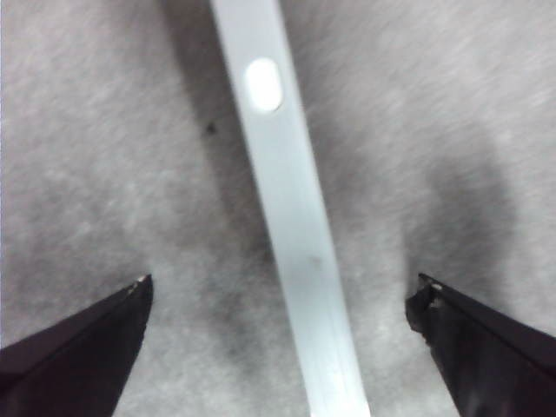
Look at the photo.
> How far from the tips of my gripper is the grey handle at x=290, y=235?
2.1 centimeters from the fingertips.
